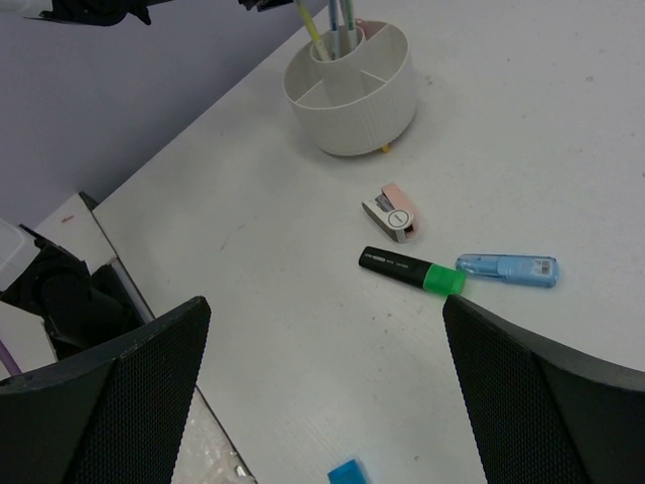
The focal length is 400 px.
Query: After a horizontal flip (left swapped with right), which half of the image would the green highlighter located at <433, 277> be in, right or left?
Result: Left
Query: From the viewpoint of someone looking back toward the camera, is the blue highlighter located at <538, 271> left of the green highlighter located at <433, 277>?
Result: Yes
